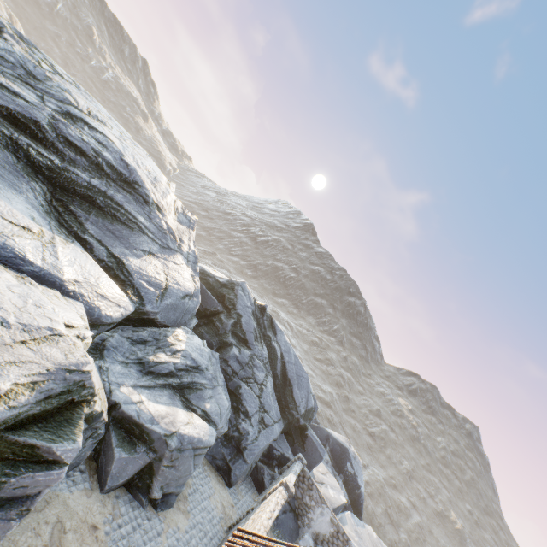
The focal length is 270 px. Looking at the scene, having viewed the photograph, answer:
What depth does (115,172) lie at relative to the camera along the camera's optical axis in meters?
12.8

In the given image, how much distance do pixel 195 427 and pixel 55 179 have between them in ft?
36.2

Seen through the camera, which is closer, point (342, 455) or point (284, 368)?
point (284, 368)

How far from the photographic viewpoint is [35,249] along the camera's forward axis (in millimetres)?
7656

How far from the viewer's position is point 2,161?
888cm

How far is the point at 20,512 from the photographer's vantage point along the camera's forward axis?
4.87m

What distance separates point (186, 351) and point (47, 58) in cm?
1786

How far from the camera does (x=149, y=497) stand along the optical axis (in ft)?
30.3

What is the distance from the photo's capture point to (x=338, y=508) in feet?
63.6

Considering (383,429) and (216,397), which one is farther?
(383,429)

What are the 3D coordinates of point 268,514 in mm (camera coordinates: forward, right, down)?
(9461, -163, 8352)

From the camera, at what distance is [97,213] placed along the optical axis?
11633 millimetres

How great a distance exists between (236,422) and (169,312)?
745cm

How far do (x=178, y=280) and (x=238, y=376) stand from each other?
7051 millimetres

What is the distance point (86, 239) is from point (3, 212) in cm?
304

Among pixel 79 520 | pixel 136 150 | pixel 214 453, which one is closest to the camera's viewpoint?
pixel 79 520

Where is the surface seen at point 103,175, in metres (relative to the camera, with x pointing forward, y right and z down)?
(12.35, -7.66, -4.42)

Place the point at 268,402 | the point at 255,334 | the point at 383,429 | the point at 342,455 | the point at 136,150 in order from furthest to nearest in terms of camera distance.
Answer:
the point at 383,429, the point at 342,455, the point at 255,334, the point at 268,402, the point at 136,150

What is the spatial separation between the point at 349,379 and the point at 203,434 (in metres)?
69.9

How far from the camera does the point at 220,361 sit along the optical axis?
55.6 feet

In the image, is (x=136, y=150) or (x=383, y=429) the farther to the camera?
(x=383, y=429)

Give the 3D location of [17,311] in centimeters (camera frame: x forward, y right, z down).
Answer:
(555, -520, 77)

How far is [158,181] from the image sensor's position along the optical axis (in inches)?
647
